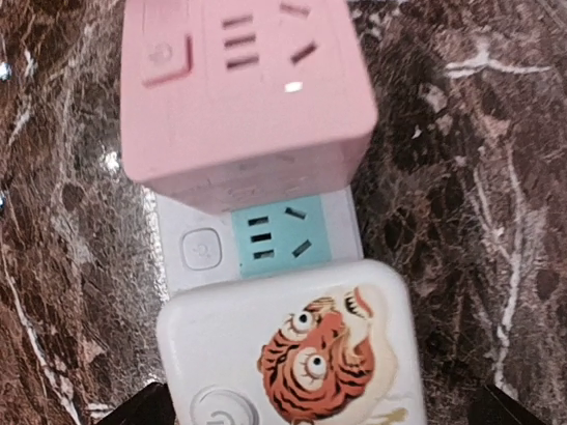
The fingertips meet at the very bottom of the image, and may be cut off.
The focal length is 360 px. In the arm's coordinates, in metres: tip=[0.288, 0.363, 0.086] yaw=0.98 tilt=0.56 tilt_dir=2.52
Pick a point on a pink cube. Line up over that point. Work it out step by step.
Pink cube: pixel (250, 109)
Spot straight below the gripper: (322, 410)
Gap right in the picture ~ -0.015 m
Gap up in the picture ~ 0.075 m
Picture right, in the arm's axes = (cos(yaw), sin(yaw)) = (cos(0.98), sin(0.98)) = (0.557, 0.830)
Picture up, in the arm's axes = (-sin(yaw), cos(yaw)) = (-0.830, 0.557)
Move = gap right * picture right + gap up * picture up = -0.015 * (0.557, 0.830) + 0.075 * (-0.830, 0.557) = (-0.071, 0.029) m
Goal = tip + move = (0.288, 0.363) + (-0.071, 0.029) = (0.217, 0.392) m
Distance to move = sqrt((-0.071)**2 + 0.029**2) = 0.077 m
Already lined up (within 0.02 m)? 0.077 >= 0.02, so no
